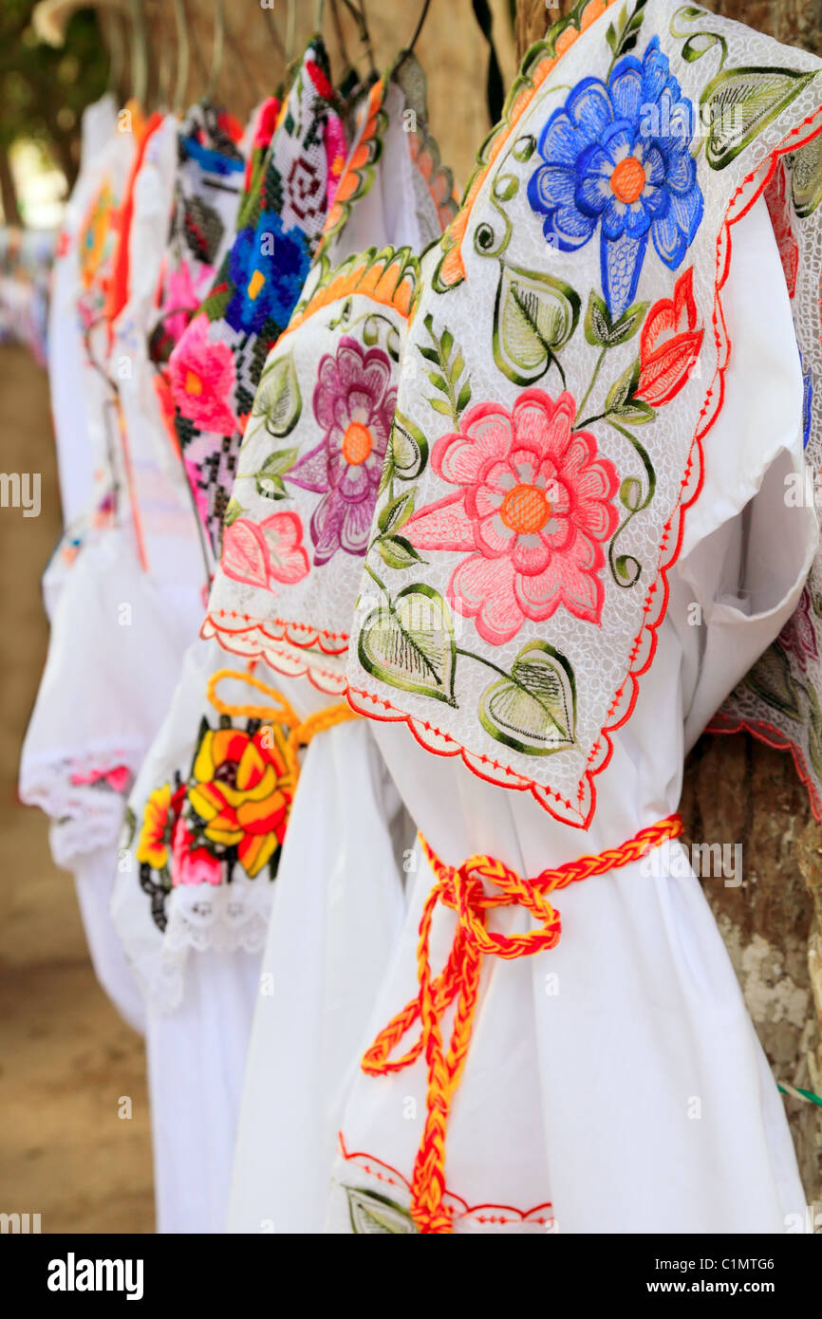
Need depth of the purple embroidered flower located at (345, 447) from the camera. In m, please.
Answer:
It's 0.949 metres away.
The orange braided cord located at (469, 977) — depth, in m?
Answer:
The orange braided cord located at (469, 977) sits about 0.898 metres away.
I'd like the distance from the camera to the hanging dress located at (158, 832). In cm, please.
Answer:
I'd say 122.0 centimetres.
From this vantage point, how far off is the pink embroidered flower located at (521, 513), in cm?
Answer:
About 83.2 centimetres.
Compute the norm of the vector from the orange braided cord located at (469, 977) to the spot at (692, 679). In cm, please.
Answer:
17.3 centimetres
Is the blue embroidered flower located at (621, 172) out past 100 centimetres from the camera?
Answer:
No
